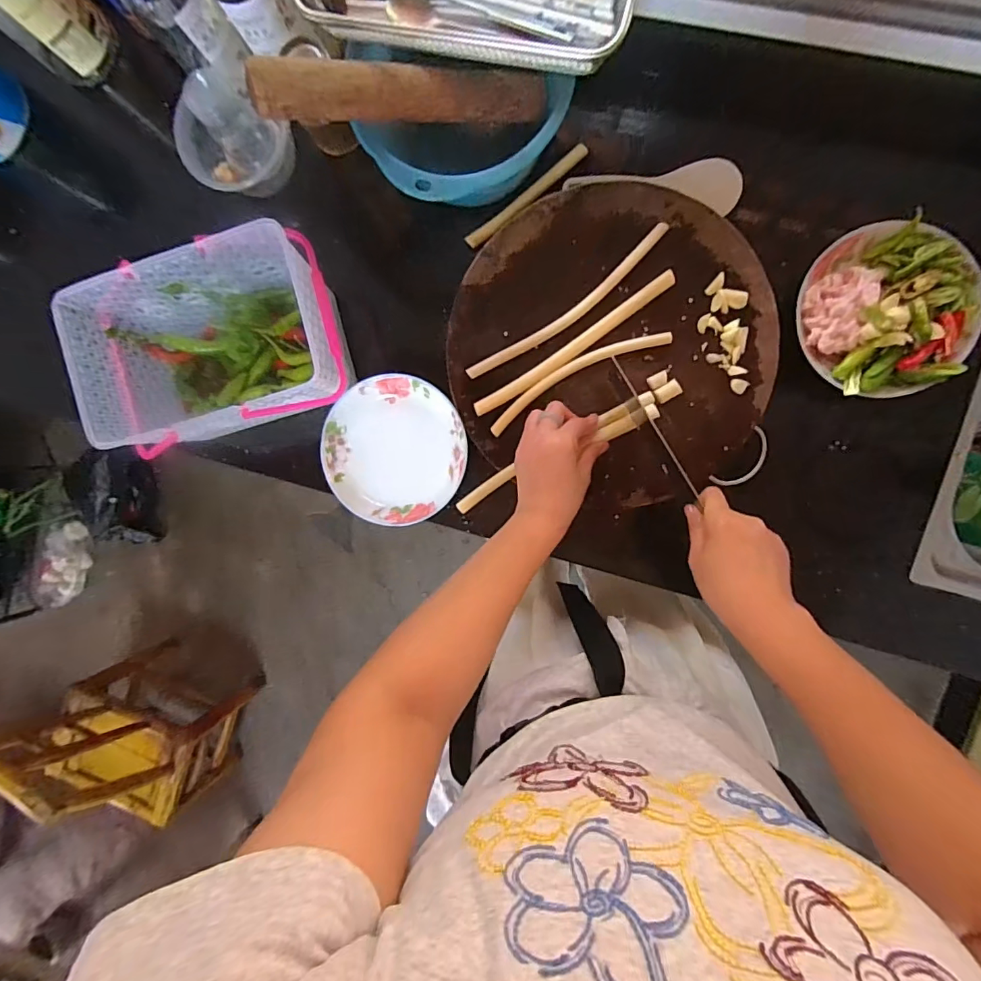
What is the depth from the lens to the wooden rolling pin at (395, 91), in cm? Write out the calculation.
Edges: (247, 87), (546, 106)
True span across the view ≈ 29.5 cm
Apparent span = √((546 − 247)² + (106 − 87)²) = 300 px
Focal length ≈ 480 px
Distance from the camera = focal length × true span ÷ apparent span = 480 × 29.5 ÷ 300 = 47.2 cm
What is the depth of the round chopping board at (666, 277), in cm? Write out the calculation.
Edges: (446, 345), (780, 345)
True span across the view ≈ 37.1 cm
Apparent span = 780 − 446 = 334 px
Distance from the camera = focal length × true span ÷ apparent span = 480 × 37.1 ÷ 334 = 53.3 cm
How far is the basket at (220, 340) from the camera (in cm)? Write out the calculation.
Edges: (68, 380), (333, 300)
True span across the view ≈ 31.7 cm
Apparent span = √((333 − 68)² + (380 − 300)²) = 277 px
Distance from the camera = focal length × true span ÷ apparent span = 480 × 31.7 ÷ 277 = 54.9 cm
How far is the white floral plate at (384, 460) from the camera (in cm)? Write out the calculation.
Edges: (395, 373), (395, 527)
True span across the view ≈ 18.7 cm
Apparent span = 527 − 373 = 154 px
Distance from the camera = focal length × true span ÷ apparent span = 480 × 18.7 ÷ 154 = 58.3 cm
